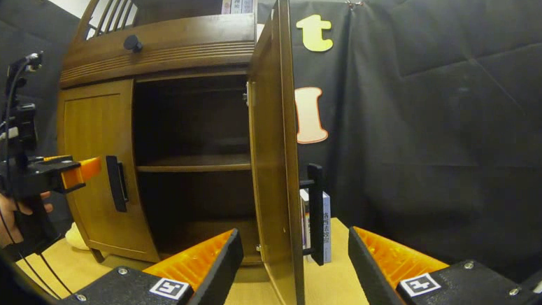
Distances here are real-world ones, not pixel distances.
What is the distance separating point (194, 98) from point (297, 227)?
0.680 metres

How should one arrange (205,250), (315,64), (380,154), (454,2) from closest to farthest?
(205,250)
(454,2)
(380,154)
(315,64)

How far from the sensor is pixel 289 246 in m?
0.198

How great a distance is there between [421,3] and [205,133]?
3.268ft

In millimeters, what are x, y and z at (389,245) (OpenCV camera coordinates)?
(65, 63, 107)

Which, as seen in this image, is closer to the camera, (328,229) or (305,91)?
(328,229)

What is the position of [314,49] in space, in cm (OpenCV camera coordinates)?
(23.1, -64.5, 111.0)

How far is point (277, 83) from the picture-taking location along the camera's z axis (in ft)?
0.611

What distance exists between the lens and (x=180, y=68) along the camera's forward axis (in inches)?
16.73

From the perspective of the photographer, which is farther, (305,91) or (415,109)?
(305,91)

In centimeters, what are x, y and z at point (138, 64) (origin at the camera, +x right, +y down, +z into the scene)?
(-30.7, -21.1, 40.8)

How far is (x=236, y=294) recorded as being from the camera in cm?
47.5

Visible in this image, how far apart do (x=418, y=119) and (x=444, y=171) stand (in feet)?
0.727

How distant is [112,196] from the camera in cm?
43.3

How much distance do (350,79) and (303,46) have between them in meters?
0.337

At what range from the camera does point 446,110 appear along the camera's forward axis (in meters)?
0.521

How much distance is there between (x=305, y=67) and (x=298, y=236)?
1.119 m

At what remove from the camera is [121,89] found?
41.2 centimetres

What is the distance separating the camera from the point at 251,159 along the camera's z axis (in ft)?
1.481

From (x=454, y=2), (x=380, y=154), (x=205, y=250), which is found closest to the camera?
(x=205, y=250)

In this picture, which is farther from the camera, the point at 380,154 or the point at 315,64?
the point at 315,64

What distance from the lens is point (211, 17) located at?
0.424m

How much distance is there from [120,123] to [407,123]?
860mm
